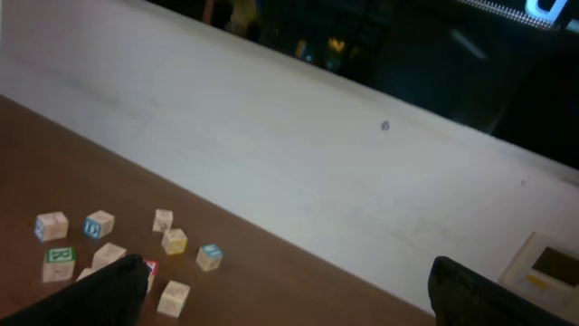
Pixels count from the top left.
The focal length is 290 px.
### Gripper needs clearance from the green block @ 59,254. Right or left?
right

### To bring the tan block @ 175,293 to the green block @ 59,254, is the motion to the right or to the left in the image?
left

